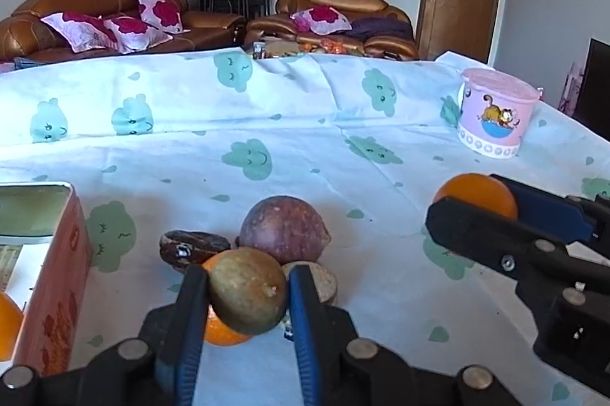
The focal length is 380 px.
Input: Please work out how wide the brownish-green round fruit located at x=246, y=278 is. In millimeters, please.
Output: Close to 22 millimeters.
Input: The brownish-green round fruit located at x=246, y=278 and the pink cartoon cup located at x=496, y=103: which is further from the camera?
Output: The farther one is the pink cartoon cup.
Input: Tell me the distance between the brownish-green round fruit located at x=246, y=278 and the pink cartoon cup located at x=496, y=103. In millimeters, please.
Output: 384 millimeters or so.
